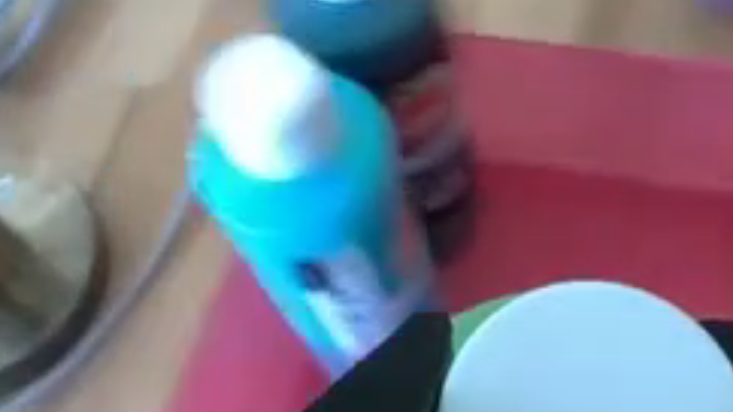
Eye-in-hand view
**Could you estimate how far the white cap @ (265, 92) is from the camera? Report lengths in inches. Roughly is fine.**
9 in

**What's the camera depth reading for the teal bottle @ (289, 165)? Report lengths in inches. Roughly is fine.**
9 in

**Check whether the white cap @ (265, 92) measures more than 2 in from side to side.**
no

